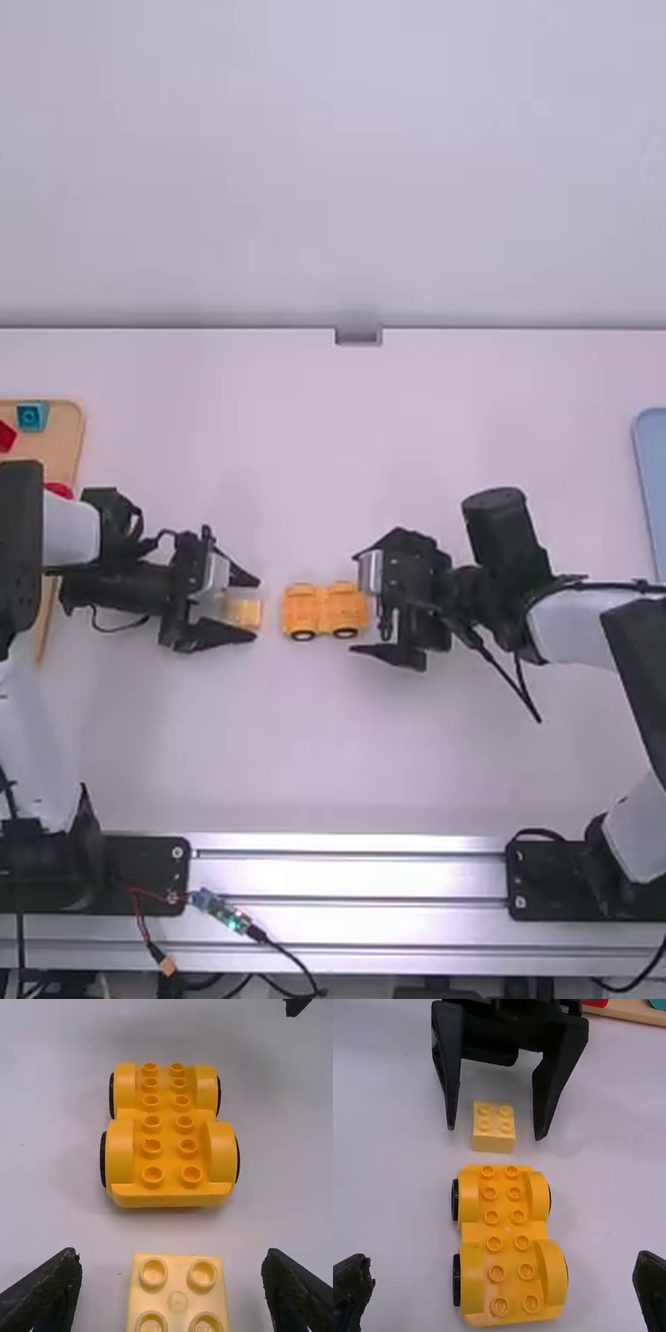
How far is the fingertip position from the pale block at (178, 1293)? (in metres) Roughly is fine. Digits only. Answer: 0.01
